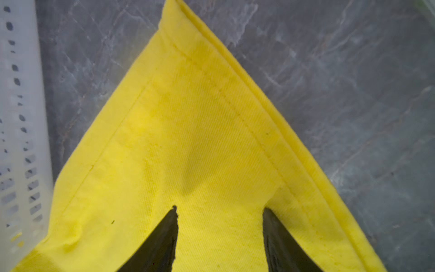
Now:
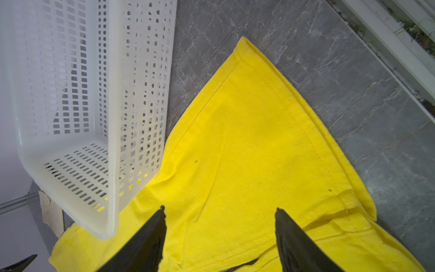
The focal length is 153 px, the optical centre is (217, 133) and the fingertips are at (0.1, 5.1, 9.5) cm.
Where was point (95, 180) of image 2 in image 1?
out of view
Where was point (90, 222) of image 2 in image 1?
out of view
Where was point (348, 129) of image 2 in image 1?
[370, 175]
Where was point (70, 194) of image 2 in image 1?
out of view
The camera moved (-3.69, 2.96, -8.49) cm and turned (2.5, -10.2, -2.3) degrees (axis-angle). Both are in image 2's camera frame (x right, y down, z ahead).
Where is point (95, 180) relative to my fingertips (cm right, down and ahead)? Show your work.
Same point in image 1: out of view, so can't triangulate
Estimated depth ≈ 23.8 cm
Right of the camera ≈ -19.2 cm
Down from the camera ≈ 6.8 cm
Offset = (right, down, depth) - fingertips = (-19.2, 6.8, 23.8) - (0.1, 5.1, 9.5) = (-19.3, 1.7, 14.3) cm
Would the fingertips close on that exact spot? no
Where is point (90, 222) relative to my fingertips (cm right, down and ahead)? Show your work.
Same point in image 1: out of view, so can't triangulate
Estimated depth ≈ 18.2 cm
Right of the camera ≈ -15.3 cm
Down from the camera ≈ 9.9 cm
Offset = (right, down, depth) - fingertips = (-15.3, 9.9, 18.2) - (0.1, 5.1, 9.5) = (-15.4, 4.8, 8.7) cm
Would the fingertips close on that exact spot? no
